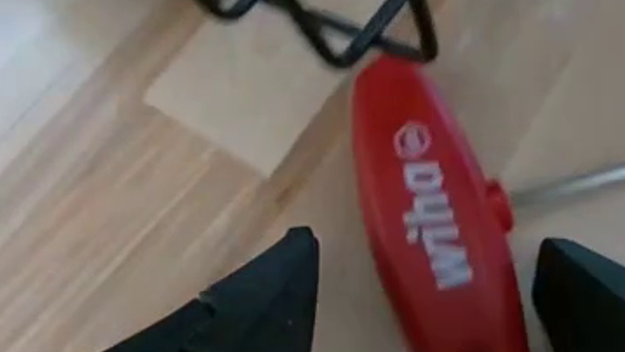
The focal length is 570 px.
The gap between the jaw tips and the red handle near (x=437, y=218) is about 22mm.
